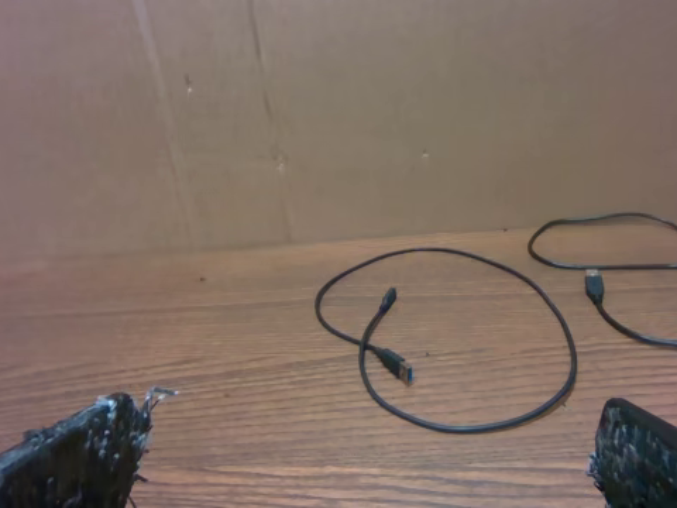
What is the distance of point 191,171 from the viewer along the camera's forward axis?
0.64 metres

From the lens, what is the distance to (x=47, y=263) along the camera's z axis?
72.3cm

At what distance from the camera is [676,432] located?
7.1cm

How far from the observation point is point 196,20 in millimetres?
560

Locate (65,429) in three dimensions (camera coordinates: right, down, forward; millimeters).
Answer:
(-44, 28, 78)

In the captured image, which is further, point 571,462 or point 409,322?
point 409,322

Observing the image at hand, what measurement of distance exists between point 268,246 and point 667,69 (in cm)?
55.0

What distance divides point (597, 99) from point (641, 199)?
0.487 ft

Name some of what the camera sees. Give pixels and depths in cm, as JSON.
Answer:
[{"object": "plain brown cardboard panel", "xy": [381, 98], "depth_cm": 56.4}]

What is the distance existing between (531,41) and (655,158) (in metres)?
0.22

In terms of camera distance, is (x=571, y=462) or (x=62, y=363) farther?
(x=62, y=363)

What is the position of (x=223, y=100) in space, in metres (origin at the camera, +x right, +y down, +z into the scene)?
(-0.145, -0.196, 0.596)

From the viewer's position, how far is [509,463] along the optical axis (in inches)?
11.32

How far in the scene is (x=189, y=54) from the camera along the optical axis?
0.58 metres

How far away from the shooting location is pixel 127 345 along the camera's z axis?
481 millimetres

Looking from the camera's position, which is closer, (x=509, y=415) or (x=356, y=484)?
(x=356, y=484)

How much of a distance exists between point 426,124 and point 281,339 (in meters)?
0.32

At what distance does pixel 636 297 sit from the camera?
42.6cm
